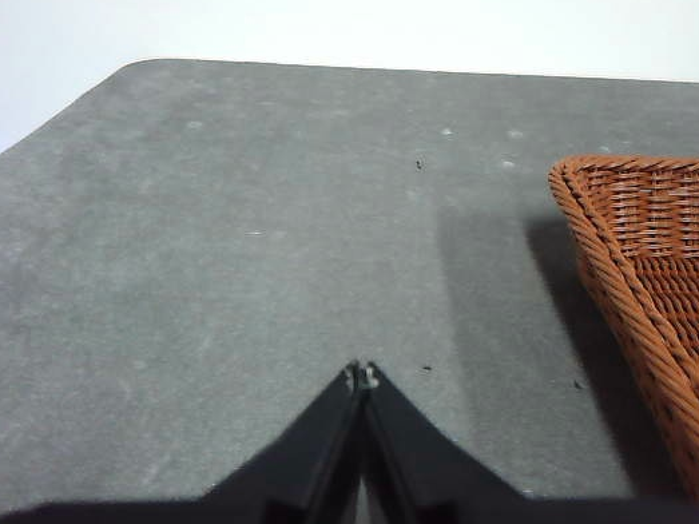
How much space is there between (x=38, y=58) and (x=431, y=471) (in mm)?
793

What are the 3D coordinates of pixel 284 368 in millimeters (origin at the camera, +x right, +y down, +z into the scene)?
(-32, 52, 300)

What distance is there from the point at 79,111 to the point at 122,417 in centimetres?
41.5

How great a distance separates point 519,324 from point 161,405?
18.9cm

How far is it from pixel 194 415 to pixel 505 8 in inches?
23.04

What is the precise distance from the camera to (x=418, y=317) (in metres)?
0.336

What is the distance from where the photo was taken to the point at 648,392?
266 mm

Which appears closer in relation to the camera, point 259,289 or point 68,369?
point 68,369

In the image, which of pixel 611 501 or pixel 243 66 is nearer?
pixel 611 501

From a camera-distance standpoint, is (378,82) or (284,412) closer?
(284,412)

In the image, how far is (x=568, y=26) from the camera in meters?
0.680

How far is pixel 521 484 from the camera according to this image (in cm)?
24.8

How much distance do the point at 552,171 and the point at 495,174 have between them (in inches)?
5.11

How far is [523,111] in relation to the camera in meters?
0.613

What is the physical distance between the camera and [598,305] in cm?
33.5

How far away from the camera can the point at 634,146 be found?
54.0 centimetres

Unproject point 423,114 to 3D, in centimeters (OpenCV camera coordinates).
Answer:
(7.3, -14.6, 59.9)

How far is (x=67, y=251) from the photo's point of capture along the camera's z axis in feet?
1.248

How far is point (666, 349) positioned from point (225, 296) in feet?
0.738

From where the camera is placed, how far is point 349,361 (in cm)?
30.5

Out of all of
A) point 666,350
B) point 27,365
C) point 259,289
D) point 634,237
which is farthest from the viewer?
point 634,237

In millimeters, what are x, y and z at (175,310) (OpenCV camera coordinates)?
(-95, 27, 335)

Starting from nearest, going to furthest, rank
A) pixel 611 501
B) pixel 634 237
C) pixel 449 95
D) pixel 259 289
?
pixel 611 501 → pixel 259 289 → pixel 634 237 → pixel 449 95
